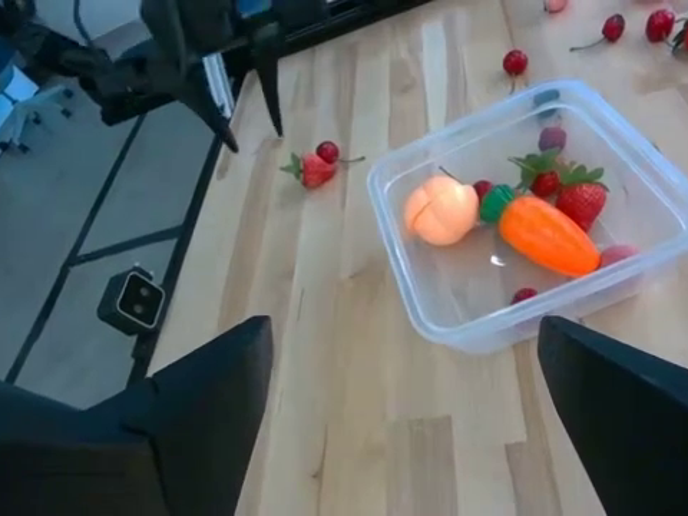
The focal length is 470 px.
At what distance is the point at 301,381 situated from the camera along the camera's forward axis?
354 mm

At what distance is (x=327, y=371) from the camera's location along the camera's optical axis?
1.146 ft

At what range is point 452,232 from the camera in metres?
0.336

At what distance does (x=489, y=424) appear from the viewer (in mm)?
276

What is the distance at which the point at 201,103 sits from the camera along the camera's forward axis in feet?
1.264

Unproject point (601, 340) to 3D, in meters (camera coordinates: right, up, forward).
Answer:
(0.050, -0.016, 0.087)

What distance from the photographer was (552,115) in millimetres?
337

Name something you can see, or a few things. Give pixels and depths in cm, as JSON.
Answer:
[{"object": "small orange carrot", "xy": [548, 237], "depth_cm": 29.1}, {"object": "strawberry", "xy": [578, 194], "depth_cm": 30.7}, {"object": "round peach-orange fruit", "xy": [442, 209], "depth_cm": 33.2}]

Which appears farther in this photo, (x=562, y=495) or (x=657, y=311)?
(x=657, y=311)

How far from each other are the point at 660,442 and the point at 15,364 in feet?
8.394

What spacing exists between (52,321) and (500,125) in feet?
7.760

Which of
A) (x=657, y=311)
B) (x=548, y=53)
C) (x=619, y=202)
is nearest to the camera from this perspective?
(x=657, y=311)

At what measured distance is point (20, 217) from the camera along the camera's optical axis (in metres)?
3.027

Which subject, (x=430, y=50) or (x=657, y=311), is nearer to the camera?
(x=657, y=311)

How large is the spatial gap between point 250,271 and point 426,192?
19.5cm

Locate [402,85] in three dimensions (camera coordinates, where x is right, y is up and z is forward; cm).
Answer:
(6.6, 19.6, 52.5)

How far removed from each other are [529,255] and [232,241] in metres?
0.304

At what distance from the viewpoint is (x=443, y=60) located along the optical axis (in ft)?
1.704
